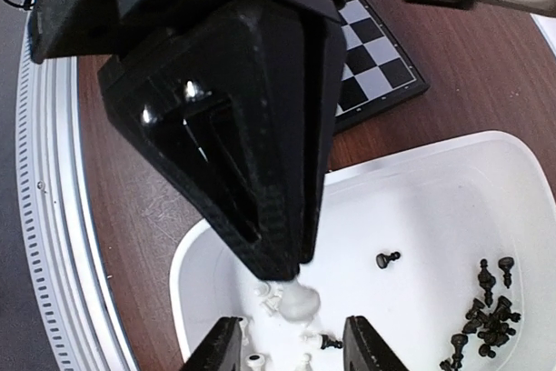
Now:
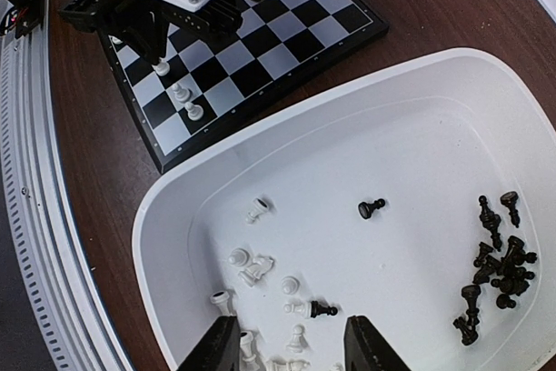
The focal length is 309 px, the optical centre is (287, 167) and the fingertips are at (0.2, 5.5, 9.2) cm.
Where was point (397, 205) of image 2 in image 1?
[410, 259]
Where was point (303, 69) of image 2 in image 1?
[346, 119]
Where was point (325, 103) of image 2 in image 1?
[367, 170]
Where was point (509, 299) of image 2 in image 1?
[490, 350]
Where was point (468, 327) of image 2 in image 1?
[451, 370]
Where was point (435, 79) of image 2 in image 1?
[466, 154]
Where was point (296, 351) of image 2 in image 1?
out of view
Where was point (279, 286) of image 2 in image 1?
[294, 318]
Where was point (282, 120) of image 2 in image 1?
[328, 183]
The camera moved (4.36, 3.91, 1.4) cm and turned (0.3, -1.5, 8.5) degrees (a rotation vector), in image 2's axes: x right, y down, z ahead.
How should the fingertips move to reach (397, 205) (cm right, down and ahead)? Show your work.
Match in image 1: (410, 259)
Lens distortion: too large to triangulate
Estimated depth ~ 26.8 cm
Right of the camera ~ 10.1 cm
Down from the camera ~ 3.5 cm
From the fingertips = (right, down, depth) - fingertips = (10.1, 3.5, 26.8) - (0.2, 5.5, 9.2) = (9.9, -2.0, 17.6) cm
Between the fingers? no
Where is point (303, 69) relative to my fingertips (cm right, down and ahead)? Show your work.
Match in image 1: (346, 119)
Lens distortion: small
Corrected for the turn = (346, 119) rotated by (-0.3, 1.5, -8.5) degrees = (347, 112)
Shift in x = 347 - 303 = 44 px
Pixels from centre = 347 - 287 = 60 px
Depth = (focal length * move right - pixels from centre * move ahead) / shift = (309 * 4.36 - 60 * 1.4) / 44 = (1347.24 - 84) / 44 = 1263.24 / 44 = 28.7 cm
Right of the camera ~ 1.6 cm
Down from the camera ~ -9.4 cm
From the fingertips = (right, down, depth) - fingertips = (1.6, -9.4, 28.7) - (0.2, 5.5, 9.2) = (1.4, -14.9, 19.5) cm
Between the fingers? no
